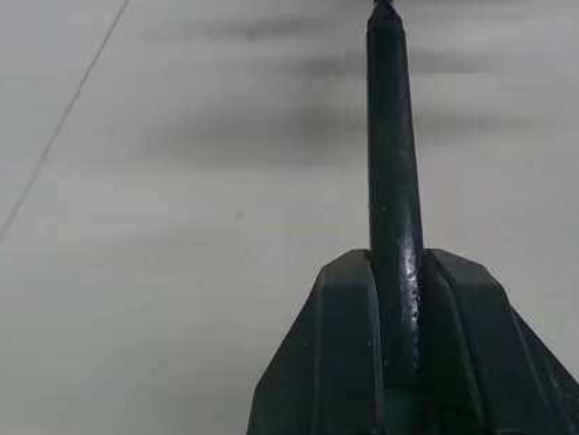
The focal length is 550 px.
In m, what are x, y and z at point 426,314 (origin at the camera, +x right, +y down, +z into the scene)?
(0.021, 0.015, 0.084)

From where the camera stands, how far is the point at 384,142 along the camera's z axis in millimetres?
104

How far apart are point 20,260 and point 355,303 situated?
0.671 ft

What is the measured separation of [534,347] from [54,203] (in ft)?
0.76

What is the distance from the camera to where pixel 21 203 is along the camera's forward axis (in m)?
0.26

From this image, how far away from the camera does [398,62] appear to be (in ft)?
0.37

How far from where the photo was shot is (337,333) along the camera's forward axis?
68mm

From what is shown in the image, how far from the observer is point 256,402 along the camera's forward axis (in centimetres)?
6.5

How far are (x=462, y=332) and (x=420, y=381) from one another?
0.052 feet

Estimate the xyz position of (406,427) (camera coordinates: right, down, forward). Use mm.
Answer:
(18, 31, 79)

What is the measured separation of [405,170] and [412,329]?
0.103ft

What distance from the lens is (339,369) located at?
0.06 metres

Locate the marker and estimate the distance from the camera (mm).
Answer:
(393, 155), 102 mm

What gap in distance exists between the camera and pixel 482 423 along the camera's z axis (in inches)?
2.26

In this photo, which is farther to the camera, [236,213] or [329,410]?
[236,213]

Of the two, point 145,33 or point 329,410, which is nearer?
point 329,410

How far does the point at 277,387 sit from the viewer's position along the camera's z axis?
0.216 ft

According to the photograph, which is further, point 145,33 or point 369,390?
point 145,33
